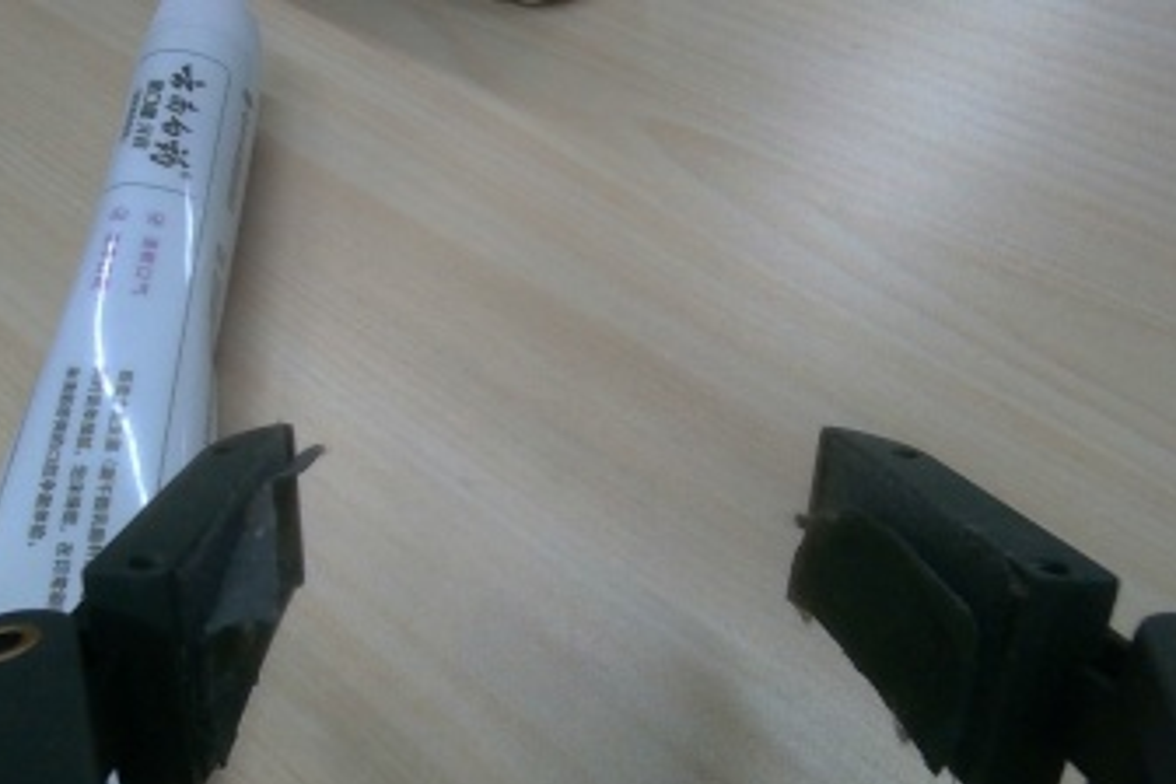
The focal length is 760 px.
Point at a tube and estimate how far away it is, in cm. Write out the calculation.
Location: (120, 414)
Edges: (64, 309), (210, 360)
Apparent size = sqrt((210 - 64)**2 + (360 - 309)**2) = 155 px
True size ~ 2.8 cm
Distance from the camera = focal length * true size / apparent size = 760 * 2.8 / 155 = 13.7 cm
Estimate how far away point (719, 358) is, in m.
0.164
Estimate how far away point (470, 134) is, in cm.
20.4
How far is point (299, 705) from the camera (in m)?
0.128
